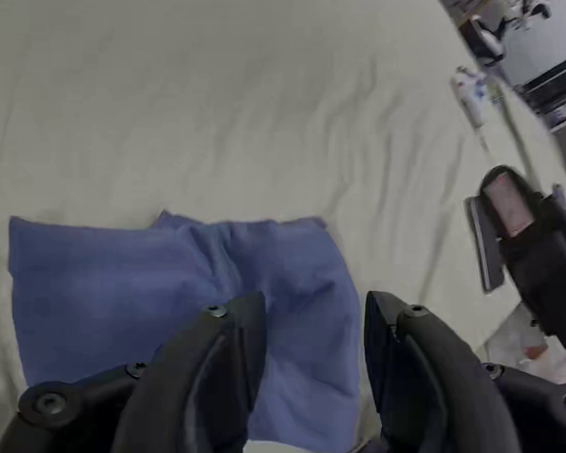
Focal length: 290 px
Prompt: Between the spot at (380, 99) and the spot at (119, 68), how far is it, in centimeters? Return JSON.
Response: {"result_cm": 32.7}

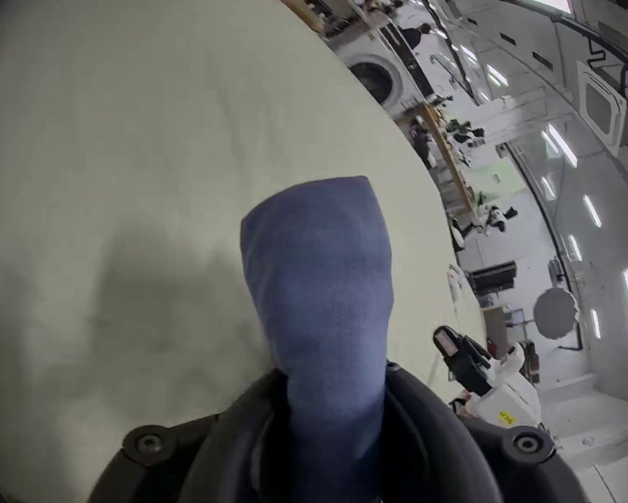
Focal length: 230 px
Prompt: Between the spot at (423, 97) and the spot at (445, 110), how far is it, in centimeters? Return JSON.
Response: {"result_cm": 617.8}

